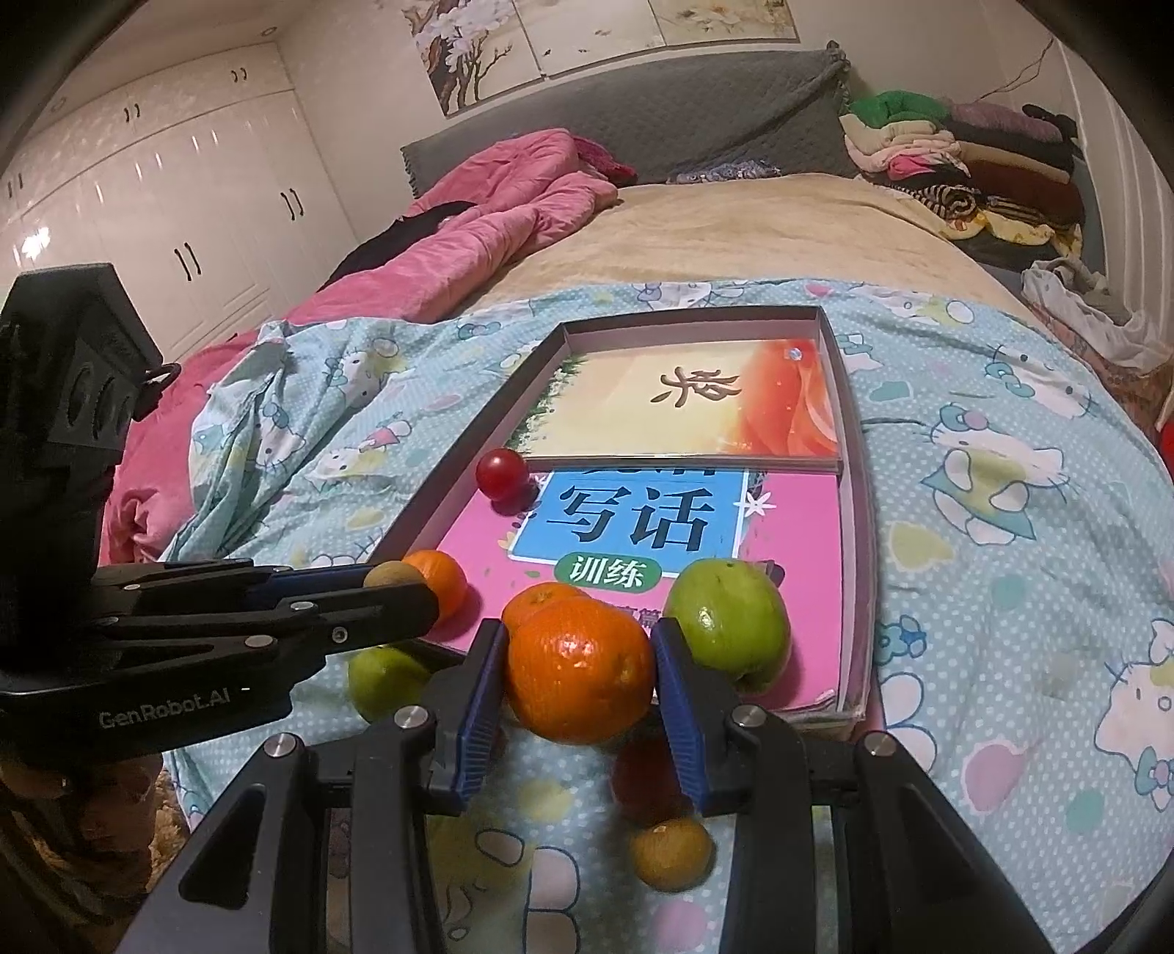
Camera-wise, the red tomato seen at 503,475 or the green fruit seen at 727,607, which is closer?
The green fruit
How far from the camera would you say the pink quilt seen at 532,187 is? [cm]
120.7 centimeters
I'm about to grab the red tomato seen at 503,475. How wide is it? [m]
0.031 meters
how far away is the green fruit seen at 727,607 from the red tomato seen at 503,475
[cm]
15.3 centimeters
